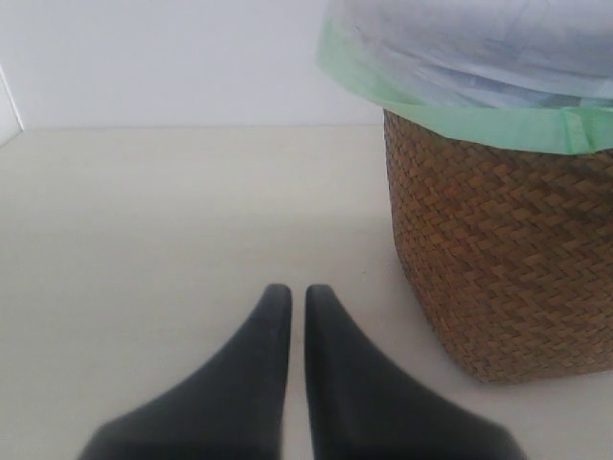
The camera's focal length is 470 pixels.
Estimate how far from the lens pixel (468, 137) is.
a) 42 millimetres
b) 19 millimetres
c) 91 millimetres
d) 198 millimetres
d
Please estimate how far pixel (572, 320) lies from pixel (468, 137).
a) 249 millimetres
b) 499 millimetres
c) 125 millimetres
c
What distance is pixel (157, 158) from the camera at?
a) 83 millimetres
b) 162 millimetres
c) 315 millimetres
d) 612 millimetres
d
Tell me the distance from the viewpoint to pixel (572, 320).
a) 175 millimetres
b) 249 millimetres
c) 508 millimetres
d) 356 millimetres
b
